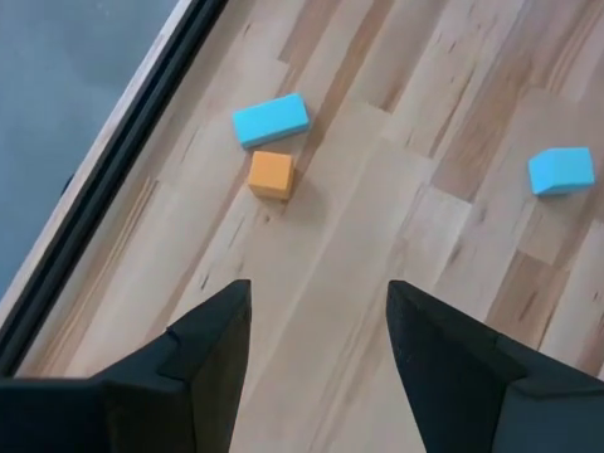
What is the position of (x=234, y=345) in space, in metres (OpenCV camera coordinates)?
(-0.014, 0.024, 0.082)

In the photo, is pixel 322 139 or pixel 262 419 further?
pixel 322 139

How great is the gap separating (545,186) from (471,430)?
0.299m

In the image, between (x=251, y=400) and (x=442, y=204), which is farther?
(x=442, y=204)

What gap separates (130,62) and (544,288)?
1.423 metres

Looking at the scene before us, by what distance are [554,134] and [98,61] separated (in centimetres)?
145.1

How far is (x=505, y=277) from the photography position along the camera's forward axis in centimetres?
32.4

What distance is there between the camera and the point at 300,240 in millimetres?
338

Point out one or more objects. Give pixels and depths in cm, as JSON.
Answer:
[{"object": "teal block", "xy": [271, 120], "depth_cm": 34.3}, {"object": "orange block", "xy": [271, 173], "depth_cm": 31.9}]

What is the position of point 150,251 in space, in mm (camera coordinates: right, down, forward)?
(-130, 21, 343)

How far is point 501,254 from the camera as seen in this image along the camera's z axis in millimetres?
328

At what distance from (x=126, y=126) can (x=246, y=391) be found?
0.805ft

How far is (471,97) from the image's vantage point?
353 mm

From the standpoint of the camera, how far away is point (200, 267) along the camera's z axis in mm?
338

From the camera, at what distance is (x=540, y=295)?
1.051ft

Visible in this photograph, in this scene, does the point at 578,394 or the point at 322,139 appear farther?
the point at 322,139

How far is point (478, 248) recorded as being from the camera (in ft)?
1.081

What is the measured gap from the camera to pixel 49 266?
1.100 feet
